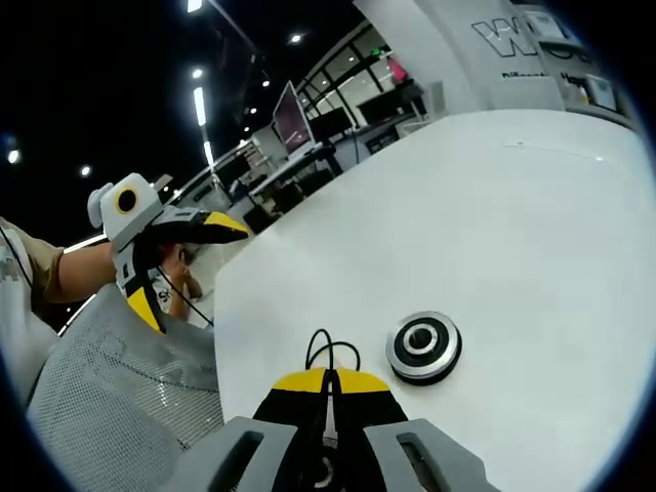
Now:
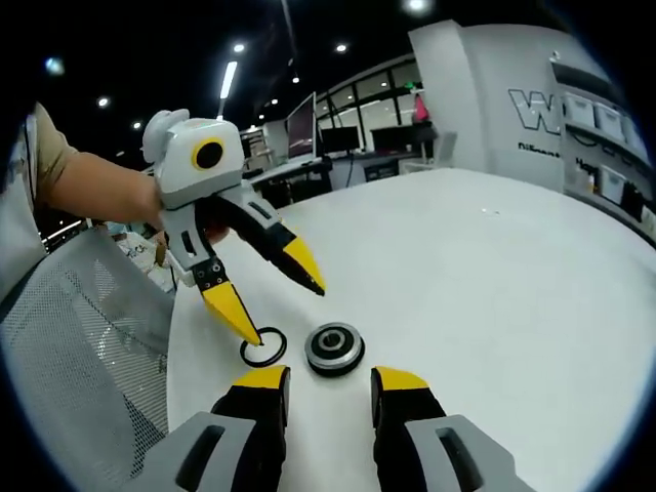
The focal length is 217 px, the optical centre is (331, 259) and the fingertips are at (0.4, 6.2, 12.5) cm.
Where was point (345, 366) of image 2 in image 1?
[443, 370]
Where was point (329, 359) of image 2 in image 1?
[423, 365]
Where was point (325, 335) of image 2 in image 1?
[410, 333]
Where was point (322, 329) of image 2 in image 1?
[404, 325]
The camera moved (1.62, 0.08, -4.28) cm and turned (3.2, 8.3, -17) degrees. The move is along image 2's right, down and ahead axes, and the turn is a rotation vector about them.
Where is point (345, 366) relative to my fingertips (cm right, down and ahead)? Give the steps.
Match in image 1: (443, 370)
Lens distortion: too large to triangulate
Depth ≈ 13.5 cm
Right of the camera ≈ 1.0 cm
Down from the camera ≈ 7.3 cm
From the fingertips = (right, down, depth) - fingertips = (1.0, 7.3, 13.5) - (0.4, 6.2, 12.5) = (0.6, 1.1, 1.0) cm
Between the fingers? maybe
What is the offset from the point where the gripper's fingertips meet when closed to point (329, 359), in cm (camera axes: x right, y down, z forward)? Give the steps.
Match in image 1: (423, 365)
Lens distortion: too large to triangulate
Depth ≈ 13.8 cm
Right of the camera ≈ -0.1 cm
Down from the camera ≈ 6.8 cm
From the fingertips = (right, down, depth) - fingertips = (-0.1, 6.8, 13.8) - (0.4, 6.2, 12.5) = (-0.5, 0.6, 1.3) cm
Between the fingers? maybe
